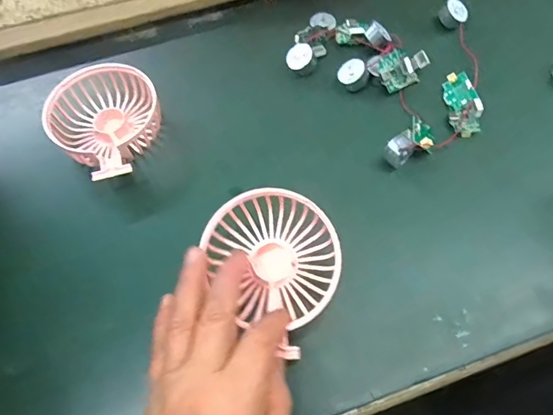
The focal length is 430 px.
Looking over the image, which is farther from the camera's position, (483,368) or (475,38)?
(475,38)

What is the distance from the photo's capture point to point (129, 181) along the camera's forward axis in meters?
0.358

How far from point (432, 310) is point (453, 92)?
0.189 meters

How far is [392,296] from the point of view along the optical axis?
0.295 meters

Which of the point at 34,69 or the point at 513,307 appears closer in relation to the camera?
the point at 513,307

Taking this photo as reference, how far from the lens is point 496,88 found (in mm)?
367

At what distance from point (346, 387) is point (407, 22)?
33.3 cm

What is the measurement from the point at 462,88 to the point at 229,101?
7.91 inches

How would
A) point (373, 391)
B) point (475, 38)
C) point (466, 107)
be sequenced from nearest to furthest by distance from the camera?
1. point (373, 391)
2. point (466, 107)
3. point (475, 38)

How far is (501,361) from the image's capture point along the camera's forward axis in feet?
0.913

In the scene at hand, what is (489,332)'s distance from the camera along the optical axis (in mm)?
283

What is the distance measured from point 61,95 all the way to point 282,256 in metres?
0.230

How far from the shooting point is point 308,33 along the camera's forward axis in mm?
391

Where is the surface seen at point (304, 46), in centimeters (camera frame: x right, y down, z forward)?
(2.5, -14.3, 38.2)

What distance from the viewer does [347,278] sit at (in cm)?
29.8

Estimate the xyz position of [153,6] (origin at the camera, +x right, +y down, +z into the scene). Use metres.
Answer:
(-0.121, -0.197, 0.419)

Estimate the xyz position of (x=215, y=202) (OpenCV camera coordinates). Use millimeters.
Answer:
(-51, -4, 358)

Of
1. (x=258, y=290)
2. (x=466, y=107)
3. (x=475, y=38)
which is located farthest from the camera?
(x=475, y=38)

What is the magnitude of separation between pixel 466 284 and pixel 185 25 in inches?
13.74

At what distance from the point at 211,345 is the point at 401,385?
127 mm

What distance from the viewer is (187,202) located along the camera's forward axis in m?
0.359

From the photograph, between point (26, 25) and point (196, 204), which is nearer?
point (196, 204)

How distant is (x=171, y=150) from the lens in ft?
1.217
